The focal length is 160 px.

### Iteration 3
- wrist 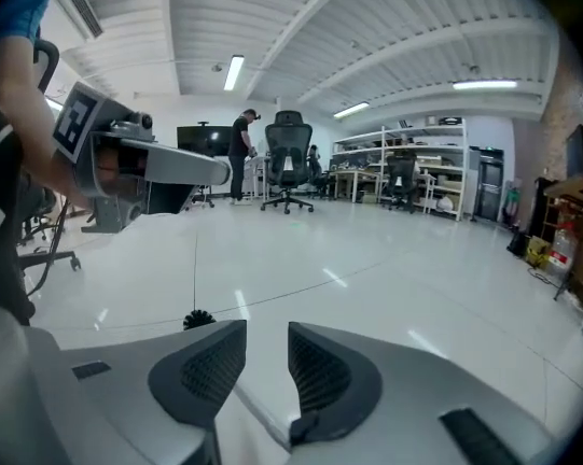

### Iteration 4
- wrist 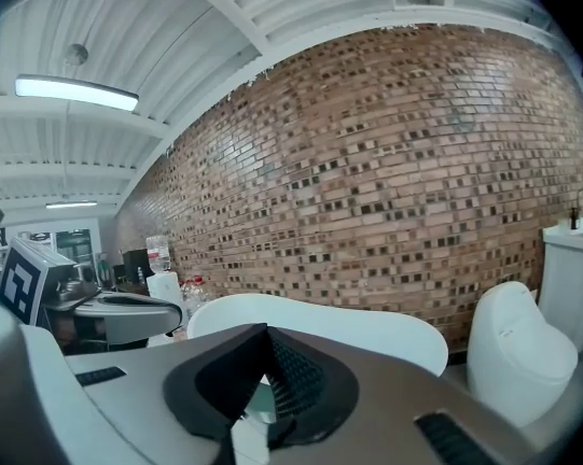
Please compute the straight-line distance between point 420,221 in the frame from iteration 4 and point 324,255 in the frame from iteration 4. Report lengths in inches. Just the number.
23.5
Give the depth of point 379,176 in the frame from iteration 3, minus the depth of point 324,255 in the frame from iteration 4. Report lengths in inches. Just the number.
120.1
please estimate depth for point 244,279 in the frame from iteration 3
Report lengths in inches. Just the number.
22.0
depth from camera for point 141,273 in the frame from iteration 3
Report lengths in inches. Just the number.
19.2
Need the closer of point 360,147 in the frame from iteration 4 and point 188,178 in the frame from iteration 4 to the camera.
point 360,147 in the frame from iteration 4
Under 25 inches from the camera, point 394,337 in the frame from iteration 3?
Yes.
